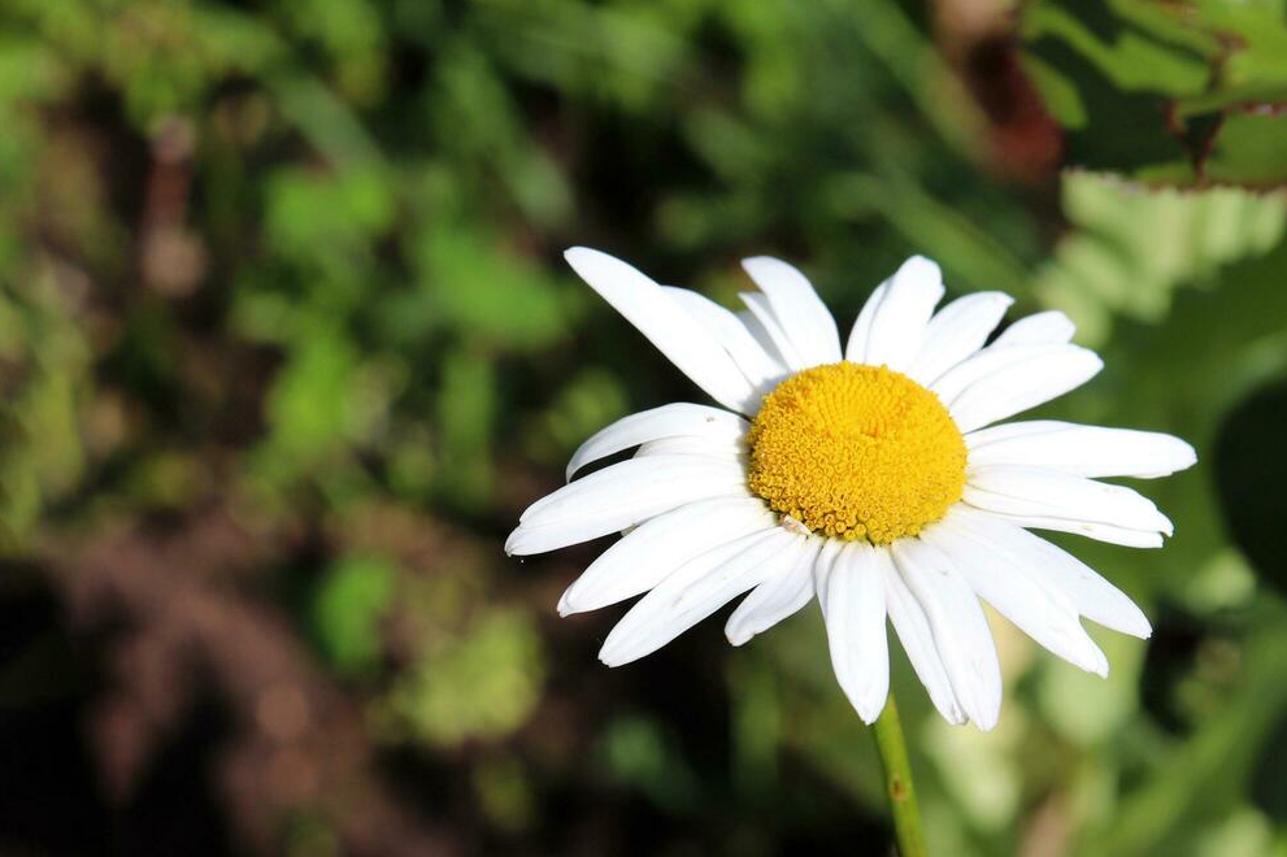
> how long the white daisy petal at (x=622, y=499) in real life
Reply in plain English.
I make the white daisy petal at (x=622, y=499) about 1.8 cm.
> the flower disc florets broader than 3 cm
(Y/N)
N
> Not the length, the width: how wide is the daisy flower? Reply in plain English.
Looks like 4.5 cm.
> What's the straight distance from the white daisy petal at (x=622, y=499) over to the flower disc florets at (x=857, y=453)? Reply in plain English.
I get 1.8 cm.
